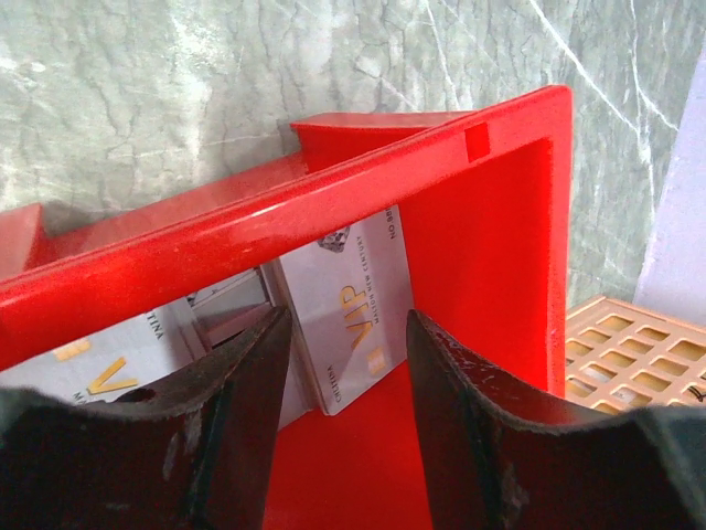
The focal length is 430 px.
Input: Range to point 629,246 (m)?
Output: Roughly 0.318 meters from the viewpoint.
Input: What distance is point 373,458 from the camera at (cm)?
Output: 16.0 centimeters, roughly.
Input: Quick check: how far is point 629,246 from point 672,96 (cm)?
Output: About 10.5 centimeters.
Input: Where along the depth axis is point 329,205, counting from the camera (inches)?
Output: Its depth is about 3.0 inches.
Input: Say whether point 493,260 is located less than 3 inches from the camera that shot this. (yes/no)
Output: No.
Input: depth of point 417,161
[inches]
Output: Estimated at 3.3 inches.
